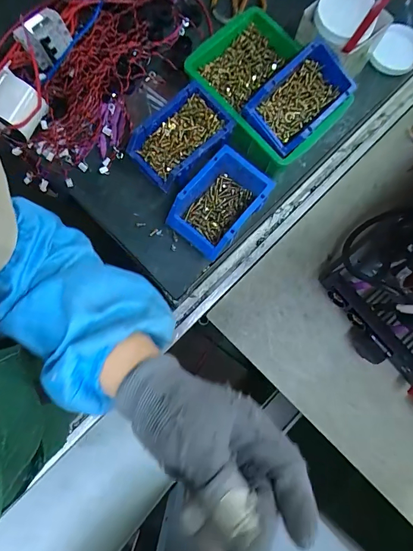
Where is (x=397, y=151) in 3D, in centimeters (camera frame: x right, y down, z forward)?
(38.3, -24.9, 68.5)

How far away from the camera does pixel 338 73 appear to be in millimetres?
584

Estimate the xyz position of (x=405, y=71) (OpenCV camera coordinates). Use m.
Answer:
(0.411, -0.422, 0.704)

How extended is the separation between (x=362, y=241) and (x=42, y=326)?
546 mm

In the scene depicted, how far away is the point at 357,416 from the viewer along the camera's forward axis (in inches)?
22.74

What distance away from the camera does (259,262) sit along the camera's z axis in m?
0.62

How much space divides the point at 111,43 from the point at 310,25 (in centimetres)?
35.5

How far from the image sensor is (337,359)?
59.1cm

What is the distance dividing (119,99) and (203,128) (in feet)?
0.55

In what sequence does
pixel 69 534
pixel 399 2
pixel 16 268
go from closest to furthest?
pixel 16 268 → pixel 69 534 → pixel 399 2

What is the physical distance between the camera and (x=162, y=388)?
0.24 meters

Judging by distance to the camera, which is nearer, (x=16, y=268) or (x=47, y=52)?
(x=16, y=268)

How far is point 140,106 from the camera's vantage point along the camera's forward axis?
2.044 ft

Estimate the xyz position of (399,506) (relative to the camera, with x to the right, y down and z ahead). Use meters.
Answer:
(0.312, 0.375, 0.553)

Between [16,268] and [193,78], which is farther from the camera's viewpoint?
[193,78]

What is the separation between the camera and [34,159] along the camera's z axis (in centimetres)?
60.3

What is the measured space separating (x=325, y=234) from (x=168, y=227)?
29.7cm

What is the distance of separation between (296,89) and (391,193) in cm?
26.9

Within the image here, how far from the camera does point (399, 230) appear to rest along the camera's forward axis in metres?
0.59

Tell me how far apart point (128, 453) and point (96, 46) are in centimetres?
69.1

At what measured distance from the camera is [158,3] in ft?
2.15

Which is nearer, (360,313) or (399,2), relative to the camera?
(360,313)

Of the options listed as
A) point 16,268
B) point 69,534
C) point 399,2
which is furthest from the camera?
point 399,2
